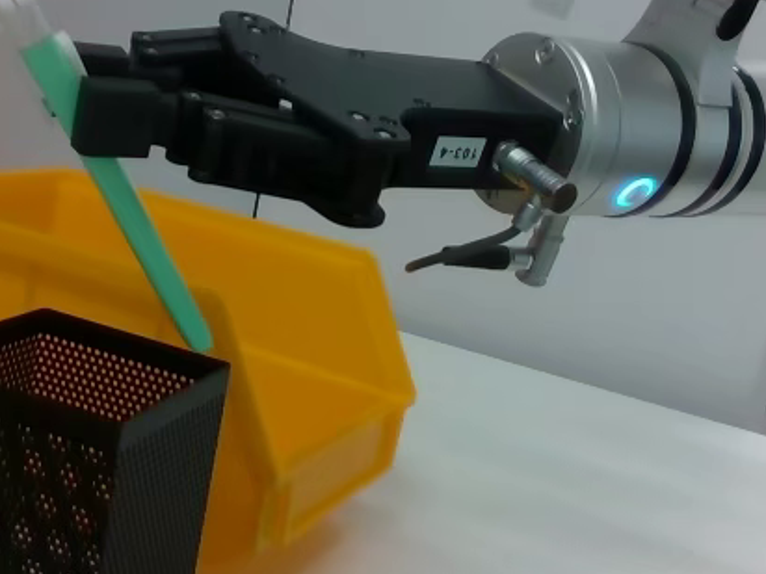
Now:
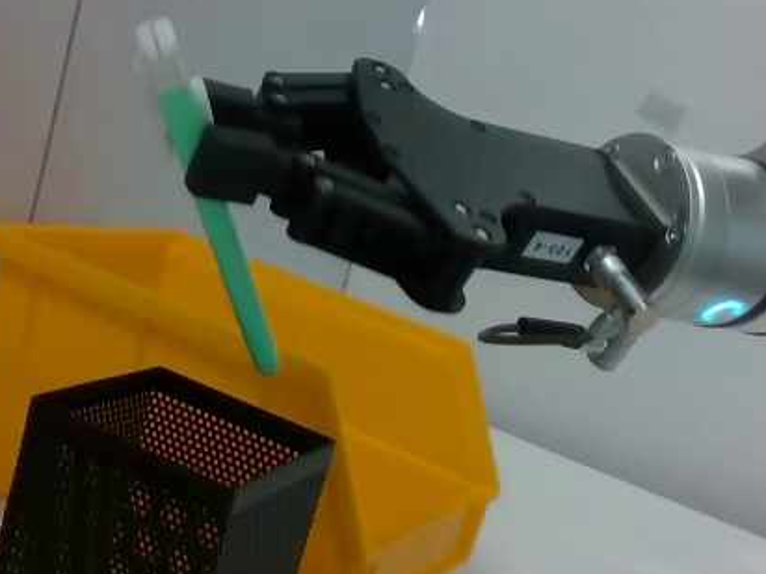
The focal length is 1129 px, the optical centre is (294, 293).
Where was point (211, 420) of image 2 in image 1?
[103, 357]
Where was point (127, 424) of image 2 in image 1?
[15, 370]
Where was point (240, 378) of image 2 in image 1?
[134, 311]
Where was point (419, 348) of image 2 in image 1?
[321, 262]
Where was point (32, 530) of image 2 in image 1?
out of view
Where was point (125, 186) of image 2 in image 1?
[4, 127]
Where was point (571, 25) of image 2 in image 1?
out of view
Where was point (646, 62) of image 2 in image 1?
out of view
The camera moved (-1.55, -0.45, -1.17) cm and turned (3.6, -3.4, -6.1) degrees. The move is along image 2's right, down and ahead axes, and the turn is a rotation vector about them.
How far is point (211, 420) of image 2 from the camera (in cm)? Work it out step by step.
Same point in image 1: (103, 357)
Lens distortion: small
Corrected for the turn = (103, 357) rotated by (-3.6, 3.4, 6.1) degrees = (161, 410)
Disparity in x = 161 - 211 = -50 px
Pixels from centre = 161 - 294 = -133 px
Depth = (focal length × move right - pixels from centre × move ahead) / disparity = (1129 × (-1.55) - (-133) × (-1.17)) / (-50) = (-1749.95 - 155.61) / (-50) = -1905.56 / (-50) = 38.1 cm
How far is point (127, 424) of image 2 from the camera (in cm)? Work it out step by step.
Same point in image 1: (15, 370)
Lens distortion: small
Corrected for the turn = (15, 370) rotated by (-3.6, 3.4, 6.1) degrees = (73, 414)
Disparity in x = 73 - 127 = -54 px
Pixels from centre = 73 - 294 = -221 px
Depth = (focal length × move right - pixels from centre × move ahead) / disparity = (1129 × (-1.55) - (-221) × (-1.17)) / (-54) = (-1749.95 - 258.57) / (-54) = -2008.52 / (-54) = 37.2 cm
